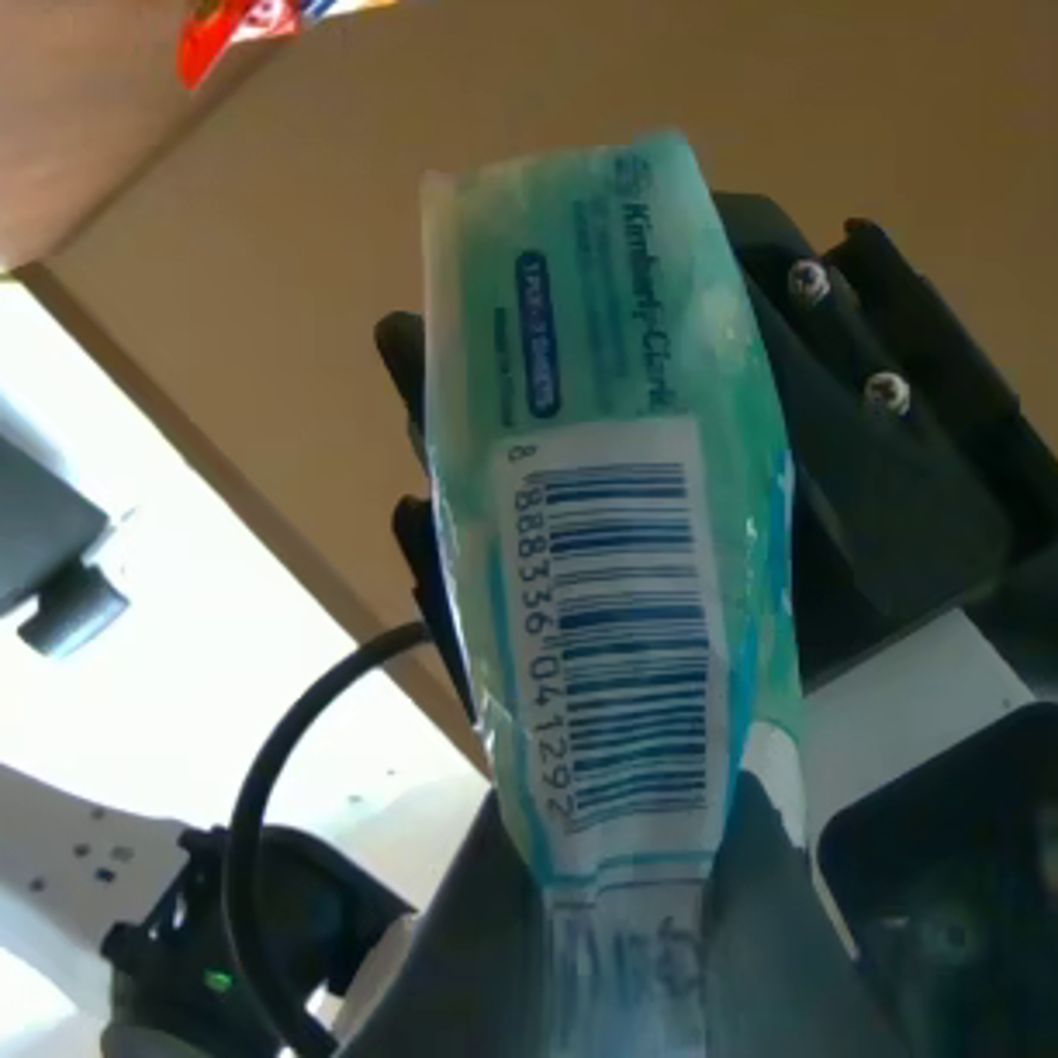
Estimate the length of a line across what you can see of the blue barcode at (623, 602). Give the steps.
True span ≈ 2.4 cm
Endpoints: (607, 463), (648, 814)
Span in pixels = √((648 − 607)² + (814 − 463)²) = 353 px
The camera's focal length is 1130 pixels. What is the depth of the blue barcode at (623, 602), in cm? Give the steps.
Distance = focal length × true span ÷ span in pixels = 1130 × 2.4 ÷ 353 = 7.7 cm
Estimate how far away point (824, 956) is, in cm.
6.4
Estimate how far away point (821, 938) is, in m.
0.066
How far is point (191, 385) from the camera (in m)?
0.959
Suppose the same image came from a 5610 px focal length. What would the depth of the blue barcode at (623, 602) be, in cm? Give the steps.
Distance = focal length × true span ÷ span in pixels = 5610 × 2.4 ÷ 353 = 38.1 cm
